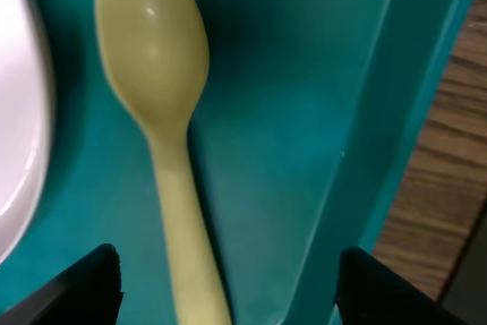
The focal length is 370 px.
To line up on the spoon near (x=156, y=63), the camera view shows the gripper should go up.
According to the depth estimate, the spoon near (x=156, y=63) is 4.2 inches from the camera.
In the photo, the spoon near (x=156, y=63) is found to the left of the gripper.
